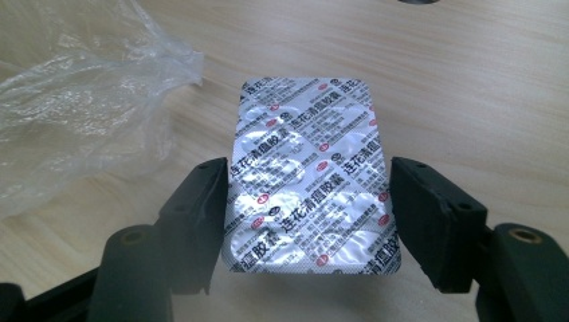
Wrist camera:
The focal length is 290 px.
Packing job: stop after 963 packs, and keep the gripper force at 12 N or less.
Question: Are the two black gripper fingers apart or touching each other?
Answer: Apart

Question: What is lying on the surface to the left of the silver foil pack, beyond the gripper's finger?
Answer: A crumpled clear plastic bag is lying there.

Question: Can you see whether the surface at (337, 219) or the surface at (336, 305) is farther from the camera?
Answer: surface at (336, 305)

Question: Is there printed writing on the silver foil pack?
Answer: Yes, there is printed writing on the foil.

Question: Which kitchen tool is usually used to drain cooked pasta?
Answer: A colander

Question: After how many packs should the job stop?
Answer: 963 packs

